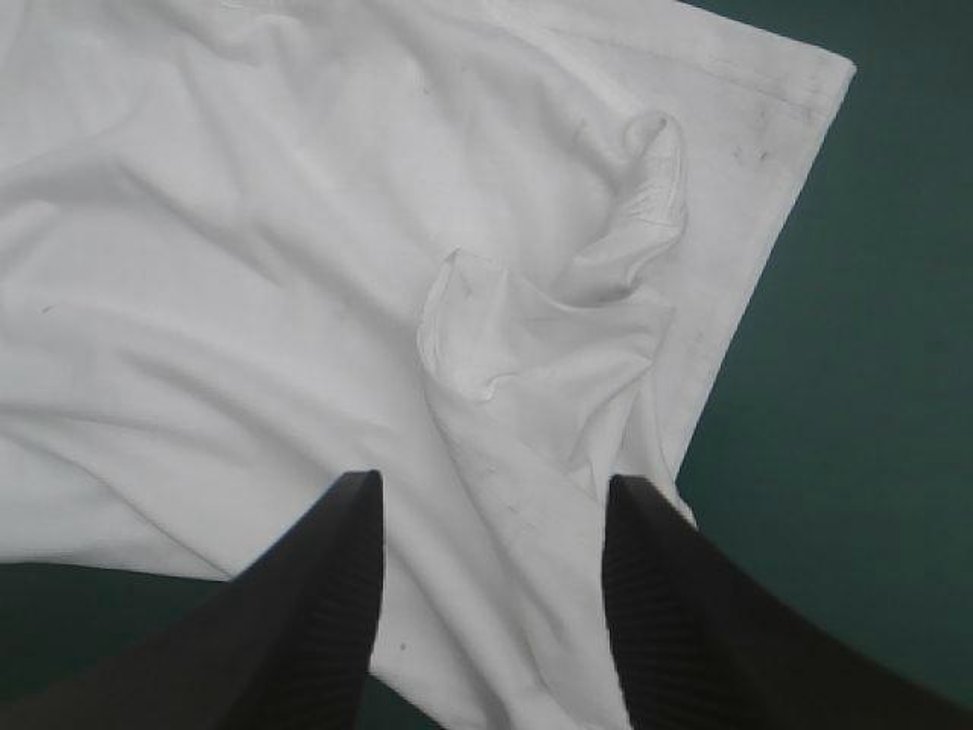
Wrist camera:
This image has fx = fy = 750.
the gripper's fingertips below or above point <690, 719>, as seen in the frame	above
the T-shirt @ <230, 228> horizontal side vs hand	left
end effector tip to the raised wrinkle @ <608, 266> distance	6.5in
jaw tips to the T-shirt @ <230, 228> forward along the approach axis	8.6in
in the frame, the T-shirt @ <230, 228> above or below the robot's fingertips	above
